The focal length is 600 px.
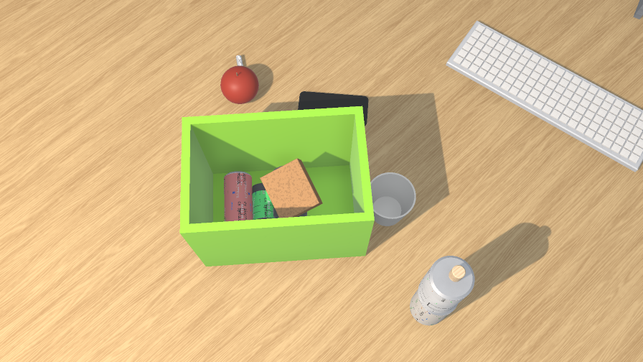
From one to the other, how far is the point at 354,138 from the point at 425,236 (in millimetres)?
256

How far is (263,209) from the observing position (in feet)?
3.666

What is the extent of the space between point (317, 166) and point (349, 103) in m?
0.156

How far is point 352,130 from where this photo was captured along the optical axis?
105.3 centimetres

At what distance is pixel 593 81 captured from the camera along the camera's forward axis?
4.165 feet

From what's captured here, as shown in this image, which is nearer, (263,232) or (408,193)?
(263,232)

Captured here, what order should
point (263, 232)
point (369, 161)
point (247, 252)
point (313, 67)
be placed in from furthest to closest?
point (313, 67), point (369, 161), point (247, 252), point (263, 232)

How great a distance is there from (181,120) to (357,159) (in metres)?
0.426

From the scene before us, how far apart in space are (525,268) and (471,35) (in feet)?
1.669

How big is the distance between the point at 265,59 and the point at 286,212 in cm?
41.0

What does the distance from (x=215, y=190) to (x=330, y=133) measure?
0.275 m

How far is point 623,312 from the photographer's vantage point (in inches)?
43.04

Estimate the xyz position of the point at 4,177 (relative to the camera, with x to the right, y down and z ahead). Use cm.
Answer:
(-63.0, -0.8, 119.5)

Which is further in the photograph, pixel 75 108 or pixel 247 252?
pixel 75 108

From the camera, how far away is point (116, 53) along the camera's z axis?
1300 mm

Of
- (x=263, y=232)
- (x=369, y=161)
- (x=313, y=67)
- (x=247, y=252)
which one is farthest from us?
(x=313, y=67)

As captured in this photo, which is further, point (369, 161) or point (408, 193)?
point (369, 161)

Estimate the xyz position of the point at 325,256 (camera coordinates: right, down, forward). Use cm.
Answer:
(0.7, 14.1, 111.9)

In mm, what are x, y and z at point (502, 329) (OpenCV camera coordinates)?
(327, 267, 1083)

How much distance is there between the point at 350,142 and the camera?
3.608 feet

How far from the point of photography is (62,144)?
122.1cm

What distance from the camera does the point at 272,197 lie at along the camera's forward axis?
1046 millimetres

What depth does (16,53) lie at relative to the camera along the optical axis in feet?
4.267
